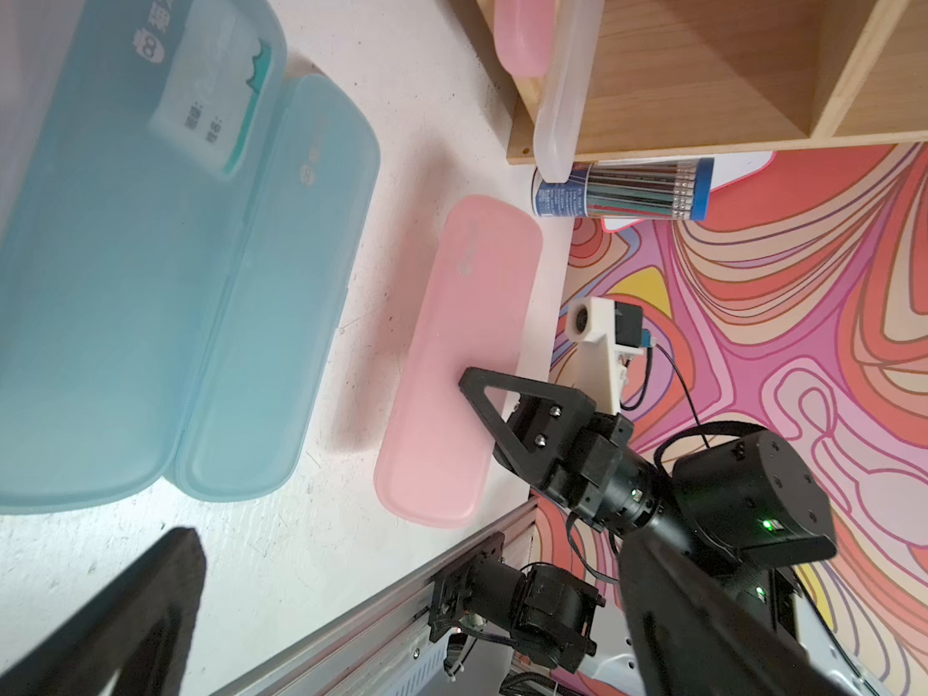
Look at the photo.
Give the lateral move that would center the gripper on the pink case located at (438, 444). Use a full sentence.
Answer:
Relative to the jaws, the side-to-side position of the pink case located at (438, 444) is 1 centimeter to the right.
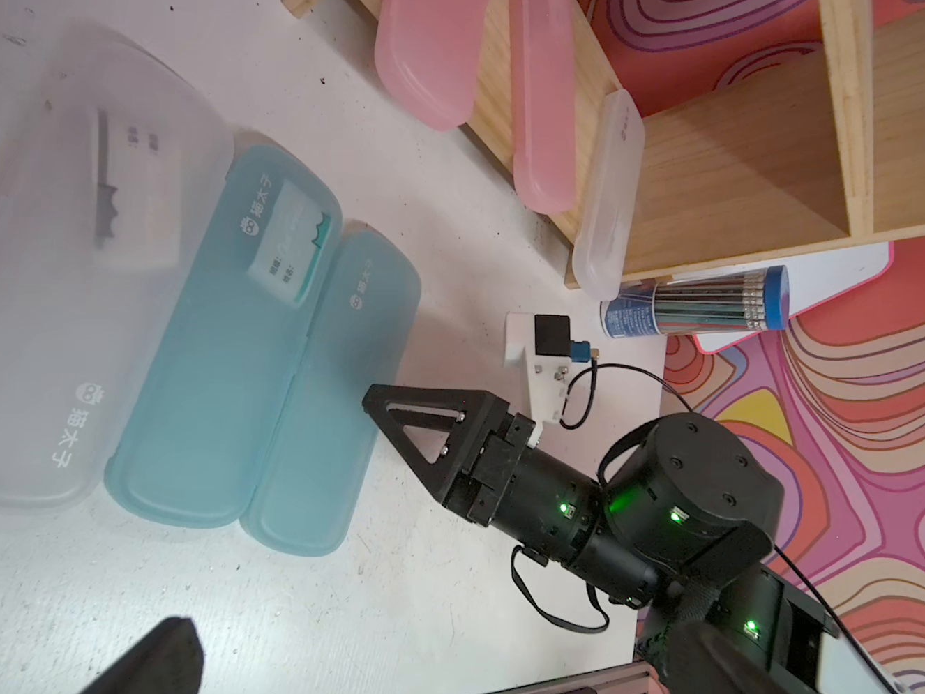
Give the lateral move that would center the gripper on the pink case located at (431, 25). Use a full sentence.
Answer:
Relative to the jaws, the side-to-side position of the pink case located at (431, 25) is 1 centimeter to the left.
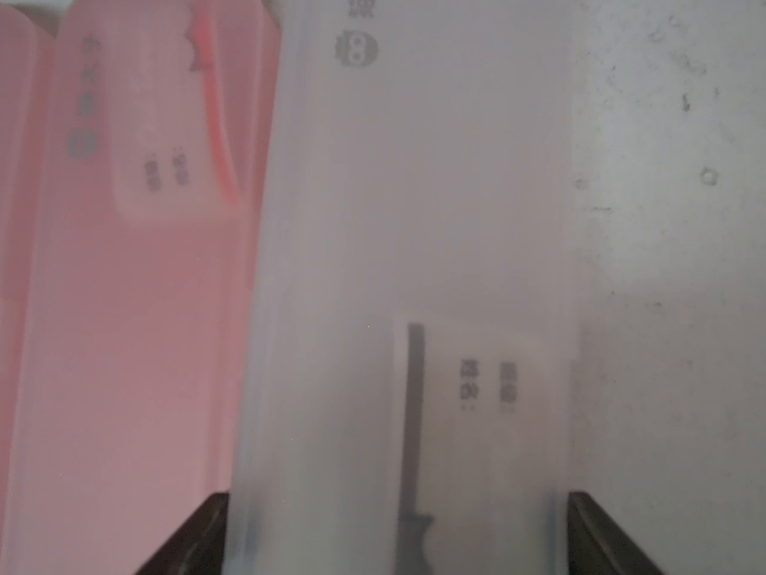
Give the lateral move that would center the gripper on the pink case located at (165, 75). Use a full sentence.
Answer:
Relative to the jaws, the side-to-side position of the pink case located at (165, 75) is 8 centimeters to the left.
